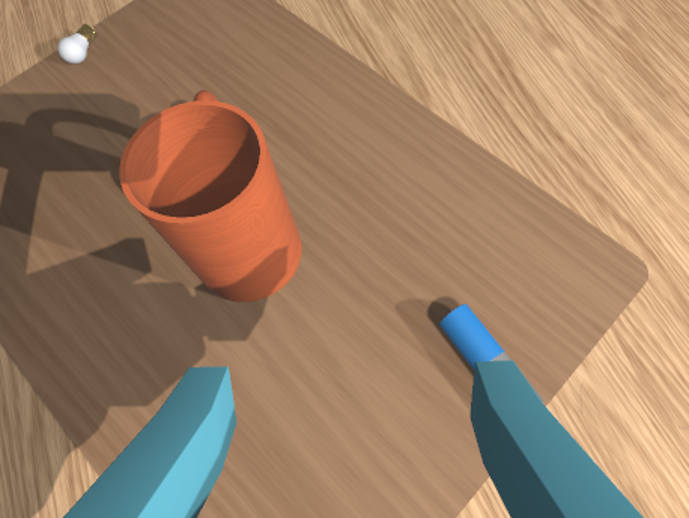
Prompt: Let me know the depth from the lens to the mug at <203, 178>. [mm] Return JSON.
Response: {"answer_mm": 321}

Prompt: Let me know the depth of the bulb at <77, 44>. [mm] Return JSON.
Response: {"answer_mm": 424}

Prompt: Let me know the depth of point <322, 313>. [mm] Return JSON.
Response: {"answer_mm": 330}

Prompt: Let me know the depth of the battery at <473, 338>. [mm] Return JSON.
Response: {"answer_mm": 294}

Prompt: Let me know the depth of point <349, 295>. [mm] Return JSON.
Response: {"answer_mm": 334}

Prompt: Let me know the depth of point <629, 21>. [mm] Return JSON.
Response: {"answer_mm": 413}

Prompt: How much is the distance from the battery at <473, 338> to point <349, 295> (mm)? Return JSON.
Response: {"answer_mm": 84}

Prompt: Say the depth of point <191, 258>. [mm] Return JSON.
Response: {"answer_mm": 281}

